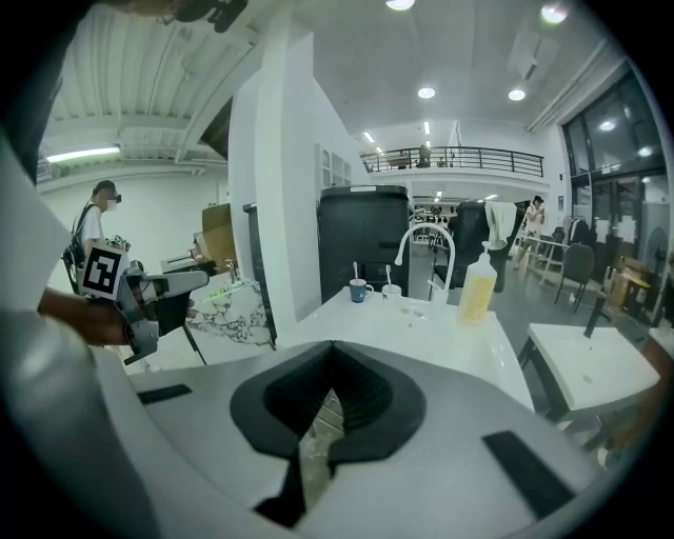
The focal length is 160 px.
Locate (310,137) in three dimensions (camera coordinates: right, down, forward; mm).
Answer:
(-137, -689, 718)

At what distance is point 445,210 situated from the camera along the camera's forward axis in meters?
4.596

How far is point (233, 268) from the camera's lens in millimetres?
965

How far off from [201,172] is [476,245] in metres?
4.900

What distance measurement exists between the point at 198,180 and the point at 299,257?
4024 millimetres

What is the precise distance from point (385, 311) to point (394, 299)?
0.066 meters

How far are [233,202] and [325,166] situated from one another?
4.418 feet

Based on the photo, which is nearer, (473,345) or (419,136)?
(473,345)

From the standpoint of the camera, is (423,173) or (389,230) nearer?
(389,230)

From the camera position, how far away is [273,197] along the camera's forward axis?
0.676 meters

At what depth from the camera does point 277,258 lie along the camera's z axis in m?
0.760

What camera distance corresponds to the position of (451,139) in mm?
3800

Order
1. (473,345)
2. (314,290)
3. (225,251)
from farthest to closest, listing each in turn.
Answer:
(225,251) > (314,290) > (473,345)

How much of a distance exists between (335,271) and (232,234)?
4.091ft

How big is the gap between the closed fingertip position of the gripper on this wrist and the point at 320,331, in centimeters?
44.9

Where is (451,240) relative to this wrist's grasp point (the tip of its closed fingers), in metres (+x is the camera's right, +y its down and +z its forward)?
(0.399, -0.136, 0.361)

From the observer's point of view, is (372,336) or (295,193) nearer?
(372,336)

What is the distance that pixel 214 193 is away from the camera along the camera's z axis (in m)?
3.122

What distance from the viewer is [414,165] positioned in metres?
4.789

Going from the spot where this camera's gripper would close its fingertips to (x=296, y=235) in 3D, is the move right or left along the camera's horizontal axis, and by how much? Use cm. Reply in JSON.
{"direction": "left", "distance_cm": 18.2}

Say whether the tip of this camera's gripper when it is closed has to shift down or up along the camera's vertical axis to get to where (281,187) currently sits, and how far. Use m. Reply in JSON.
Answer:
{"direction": "up", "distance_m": 0.391}

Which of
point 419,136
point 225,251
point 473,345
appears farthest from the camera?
point 419,136

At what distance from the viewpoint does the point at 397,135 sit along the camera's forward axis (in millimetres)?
4432

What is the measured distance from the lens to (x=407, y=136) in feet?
14.248

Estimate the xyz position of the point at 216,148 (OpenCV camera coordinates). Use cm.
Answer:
(-208.4, -203.3, 202.1)

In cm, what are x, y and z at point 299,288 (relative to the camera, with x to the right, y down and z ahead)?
(-18.7, 12.5, 81.2)

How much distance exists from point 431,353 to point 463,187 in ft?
19.963
